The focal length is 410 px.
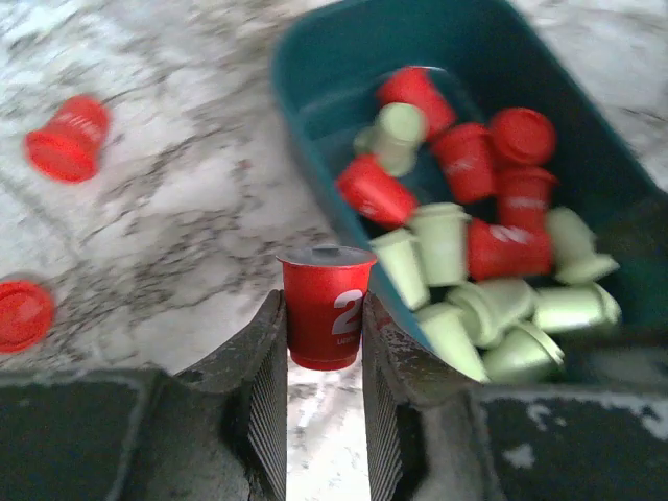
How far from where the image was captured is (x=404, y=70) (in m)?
0.26

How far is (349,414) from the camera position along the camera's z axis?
0.732 ft

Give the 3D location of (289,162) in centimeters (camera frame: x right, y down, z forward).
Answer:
(-2.8, -5.8, 26.3)

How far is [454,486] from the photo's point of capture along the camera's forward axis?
4.5 cm

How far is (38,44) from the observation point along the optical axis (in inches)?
10.31

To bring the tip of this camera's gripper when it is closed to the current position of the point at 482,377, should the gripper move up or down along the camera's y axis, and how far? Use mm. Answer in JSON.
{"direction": "down", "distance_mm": 46}

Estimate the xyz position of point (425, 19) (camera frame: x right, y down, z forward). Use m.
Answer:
(0.059, -0.150, 0.261)

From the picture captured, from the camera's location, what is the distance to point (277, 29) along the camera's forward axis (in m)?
0.29

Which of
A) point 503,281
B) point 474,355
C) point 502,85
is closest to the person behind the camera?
point 474,355

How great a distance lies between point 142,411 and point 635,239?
21.7cm

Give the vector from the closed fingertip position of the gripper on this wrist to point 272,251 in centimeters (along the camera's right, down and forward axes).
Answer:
(-3.0, -1.9, 9.4)

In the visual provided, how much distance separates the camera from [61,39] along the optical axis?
0.27 m

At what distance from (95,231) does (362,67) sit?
7.85 inches

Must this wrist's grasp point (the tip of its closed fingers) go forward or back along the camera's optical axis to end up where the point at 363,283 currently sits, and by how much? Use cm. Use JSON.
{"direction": "back", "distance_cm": 1.8}

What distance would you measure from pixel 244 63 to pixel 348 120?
8.3cm

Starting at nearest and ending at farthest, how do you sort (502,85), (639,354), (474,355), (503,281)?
(639,354), (474,355), (503,281), (502,85)

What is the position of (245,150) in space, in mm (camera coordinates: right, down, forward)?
(-56, -65, 261)

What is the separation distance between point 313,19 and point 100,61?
0.492 feet

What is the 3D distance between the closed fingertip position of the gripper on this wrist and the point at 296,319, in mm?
19

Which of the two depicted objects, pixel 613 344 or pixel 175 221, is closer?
pixel 613 344

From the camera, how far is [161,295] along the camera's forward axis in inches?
8.95

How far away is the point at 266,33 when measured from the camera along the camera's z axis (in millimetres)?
291

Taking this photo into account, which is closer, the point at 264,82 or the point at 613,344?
the point at 613,344

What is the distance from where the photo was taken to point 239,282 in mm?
236

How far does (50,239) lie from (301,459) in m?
0.18

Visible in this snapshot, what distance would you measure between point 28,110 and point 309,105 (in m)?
0.17
